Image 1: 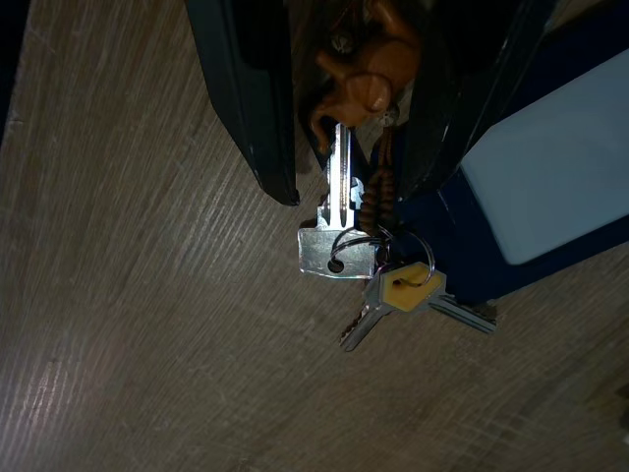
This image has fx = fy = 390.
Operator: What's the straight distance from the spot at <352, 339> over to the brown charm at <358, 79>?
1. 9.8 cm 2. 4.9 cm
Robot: 1
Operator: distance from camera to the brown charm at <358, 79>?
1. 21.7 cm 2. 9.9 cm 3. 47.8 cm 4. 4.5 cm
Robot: 2
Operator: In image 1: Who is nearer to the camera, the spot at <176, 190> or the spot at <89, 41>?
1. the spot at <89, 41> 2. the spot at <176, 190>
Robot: 1
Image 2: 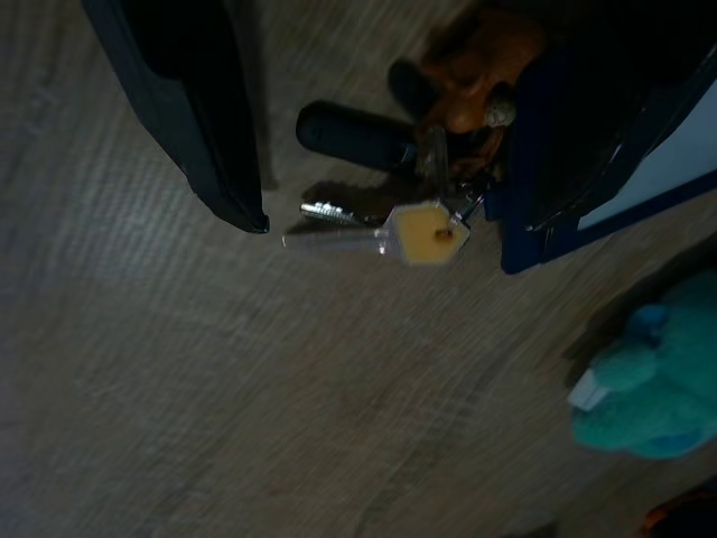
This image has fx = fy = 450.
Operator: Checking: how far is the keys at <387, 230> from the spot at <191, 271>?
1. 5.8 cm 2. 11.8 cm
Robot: 1
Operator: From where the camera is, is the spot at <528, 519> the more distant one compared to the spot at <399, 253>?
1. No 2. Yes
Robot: 2
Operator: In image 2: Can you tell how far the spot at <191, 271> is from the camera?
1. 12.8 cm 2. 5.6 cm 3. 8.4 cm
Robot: 1
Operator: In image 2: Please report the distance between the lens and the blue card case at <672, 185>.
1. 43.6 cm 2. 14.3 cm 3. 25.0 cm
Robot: 2
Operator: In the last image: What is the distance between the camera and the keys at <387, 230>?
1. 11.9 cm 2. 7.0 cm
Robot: 1
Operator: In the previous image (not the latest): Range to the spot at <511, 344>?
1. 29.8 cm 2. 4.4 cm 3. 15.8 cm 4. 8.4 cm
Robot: 3
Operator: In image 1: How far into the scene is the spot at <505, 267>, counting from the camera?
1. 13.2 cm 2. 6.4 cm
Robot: 1
